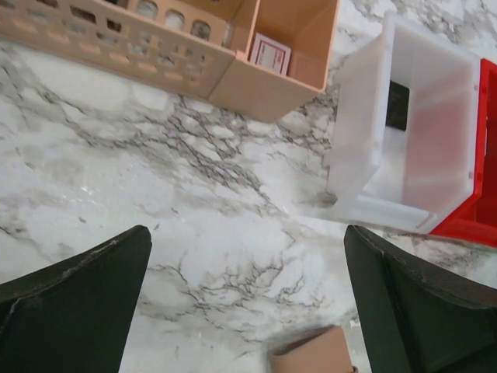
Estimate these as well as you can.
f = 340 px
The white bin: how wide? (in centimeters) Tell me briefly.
Maybe 13.2 centimetres.
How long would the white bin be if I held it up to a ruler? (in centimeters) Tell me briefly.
I'd say 19.0 centimetres.
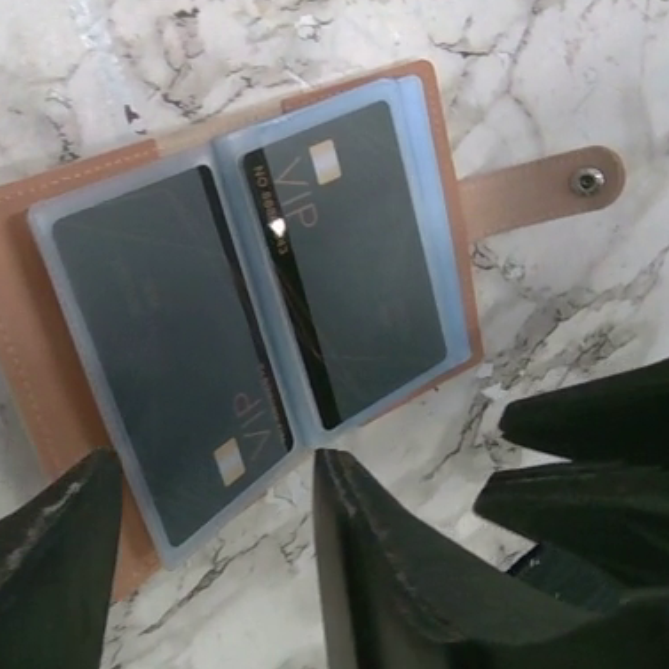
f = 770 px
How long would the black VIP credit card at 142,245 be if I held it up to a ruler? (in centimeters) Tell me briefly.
I'd say 8.4 centimetres.
